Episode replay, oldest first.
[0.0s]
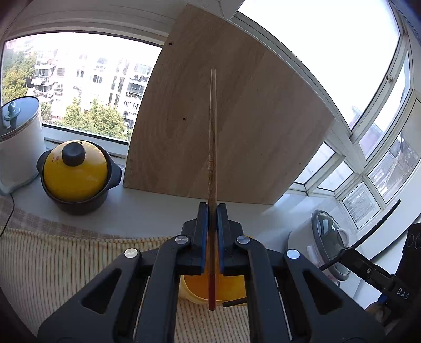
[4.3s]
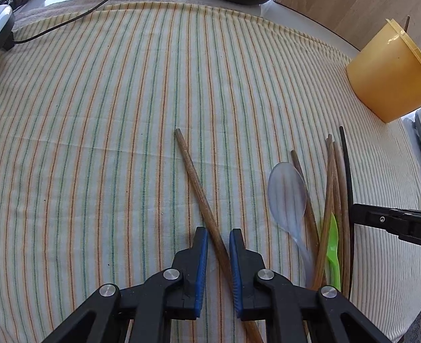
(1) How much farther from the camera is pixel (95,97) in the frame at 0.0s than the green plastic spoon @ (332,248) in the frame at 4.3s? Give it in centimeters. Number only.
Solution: 15.4
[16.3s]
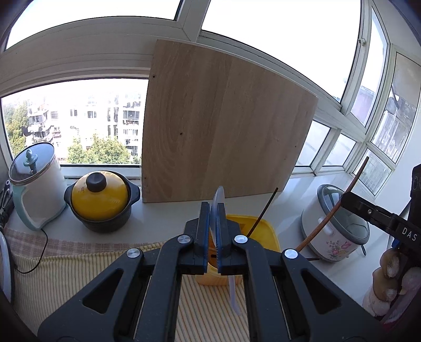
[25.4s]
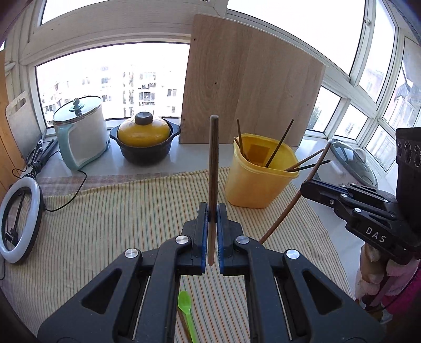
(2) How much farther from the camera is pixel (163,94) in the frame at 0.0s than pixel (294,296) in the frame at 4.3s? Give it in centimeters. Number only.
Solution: 18.1
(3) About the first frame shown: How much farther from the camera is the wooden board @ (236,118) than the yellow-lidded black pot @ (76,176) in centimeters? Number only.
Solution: 10.9
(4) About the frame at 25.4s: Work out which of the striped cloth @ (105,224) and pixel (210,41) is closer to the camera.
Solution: striped cloth @ (105,224)
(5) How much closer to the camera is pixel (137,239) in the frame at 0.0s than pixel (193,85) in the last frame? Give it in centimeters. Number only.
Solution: 12.3
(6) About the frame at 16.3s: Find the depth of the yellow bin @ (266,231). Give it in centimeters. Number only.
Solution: 28.2
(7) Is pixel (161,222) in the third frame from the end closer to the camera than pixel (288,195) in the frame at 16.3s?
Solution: Yes.
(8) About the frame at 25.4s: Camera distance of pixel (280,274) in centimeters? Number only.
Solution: 6.3
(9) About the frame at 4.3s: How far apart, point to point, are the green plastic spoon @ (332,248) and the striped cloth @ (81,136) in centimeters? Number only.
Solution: 20.8
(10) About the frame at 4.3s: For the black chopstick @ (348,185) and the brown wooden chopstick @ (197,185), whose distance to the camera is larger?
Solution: black chopstick
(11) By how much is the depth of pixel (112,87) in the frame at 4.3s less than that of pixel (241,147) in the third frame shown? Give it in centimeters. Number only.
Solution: 29.6
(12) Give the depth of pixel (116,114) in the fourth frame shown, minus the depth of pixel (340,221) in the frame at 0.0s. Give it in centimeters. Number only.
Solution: -40.5
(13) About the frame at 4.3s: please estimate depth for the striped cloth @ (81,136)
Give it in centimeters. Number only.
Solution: 11.9
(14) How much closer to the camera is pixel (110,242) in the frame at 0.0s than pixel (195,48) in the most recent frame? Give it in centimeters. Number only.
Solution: 9.0
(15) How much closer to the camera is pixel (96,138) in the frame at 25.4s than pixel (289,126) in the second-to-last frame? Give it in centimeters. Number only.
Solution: 11.0
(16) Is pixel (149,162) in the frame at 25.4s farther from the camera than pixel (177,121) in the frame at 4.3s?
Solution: Yes.
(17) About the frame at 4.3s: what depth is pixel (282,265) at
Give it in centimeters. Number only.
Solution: 13.1
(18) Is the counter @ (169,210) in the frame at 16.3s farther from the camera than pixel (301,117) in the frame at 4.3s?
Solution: Yes.
